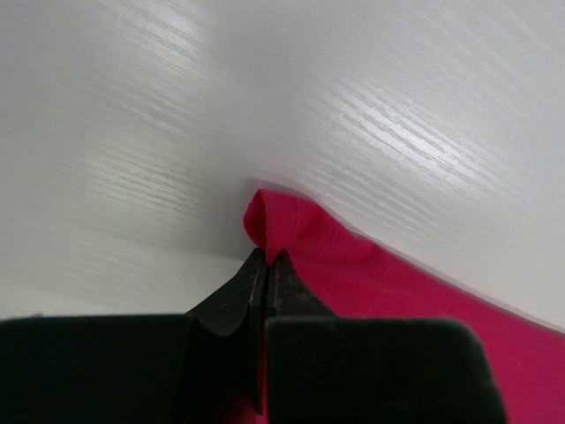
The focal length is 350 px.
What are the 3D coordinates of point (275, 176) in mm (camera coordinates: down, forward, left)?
(-16, 137, 4)

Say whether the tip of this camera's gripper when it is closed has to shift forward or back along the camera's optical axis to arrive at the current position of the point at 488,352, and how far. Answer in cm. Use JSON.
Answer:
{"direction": "forward", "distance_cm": 3.9}

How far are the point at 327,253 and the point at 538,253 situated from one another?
0.11 m

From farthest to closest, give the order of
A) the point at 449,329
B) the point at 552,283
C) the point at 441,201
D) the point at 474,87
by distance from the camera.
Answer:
the point at 552,283
the point at 441,201
the point at 474,87
the point at 449,329

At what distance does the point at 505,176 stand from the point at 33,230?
0.20 m

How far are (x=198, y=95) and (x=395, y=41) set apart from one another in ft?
0.24

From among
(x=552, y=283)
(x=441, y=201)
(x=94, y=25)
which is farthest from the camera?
(x=552, y=283)

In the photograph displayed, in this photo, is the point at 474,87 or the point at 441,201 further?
the point at 441,201

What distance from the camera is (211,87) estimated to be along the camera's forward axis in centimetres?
12.1

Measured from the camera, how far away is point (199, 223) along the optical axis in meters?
0.14

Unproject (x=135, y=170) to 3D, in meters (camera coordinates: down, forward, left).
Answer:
(-0.017, 0.131, 0.057)

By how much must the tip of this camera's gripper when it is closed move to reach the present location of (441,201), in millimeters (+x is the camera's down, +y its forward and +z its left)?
(-23, 1, -75)

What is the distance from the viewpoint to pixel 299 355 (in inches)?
1.23

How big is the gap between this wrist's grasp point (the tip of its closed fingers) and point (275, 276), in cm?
4.4

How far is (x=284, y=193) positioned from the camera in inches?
5.54

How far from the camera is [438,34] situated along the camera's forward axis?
0.397ft

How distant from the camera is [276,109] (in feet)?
0.41

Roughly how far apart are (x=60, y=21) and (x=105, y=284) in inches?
3.98

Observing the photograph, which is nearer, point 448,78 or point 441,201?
point 448,78

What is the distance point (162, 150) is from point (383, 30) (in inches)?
3.53

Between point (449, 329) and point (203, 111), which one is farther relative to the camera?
point (203, 111)

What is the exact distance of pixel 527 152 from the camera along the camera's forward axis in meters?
0.14

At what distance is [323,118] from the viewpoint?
5.10 inches

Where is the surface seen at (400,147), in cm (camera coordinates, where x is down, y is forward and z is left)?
(-2.8, 13.8, -4.6)

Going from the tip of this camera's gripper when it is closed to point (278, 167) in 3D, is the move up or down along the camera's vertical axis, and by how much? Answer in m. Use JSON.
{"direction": "up", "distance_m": 0.036}

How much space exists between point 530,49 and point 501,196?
5.9 centimetres

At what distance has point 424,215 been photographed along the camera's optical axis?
0.500ft
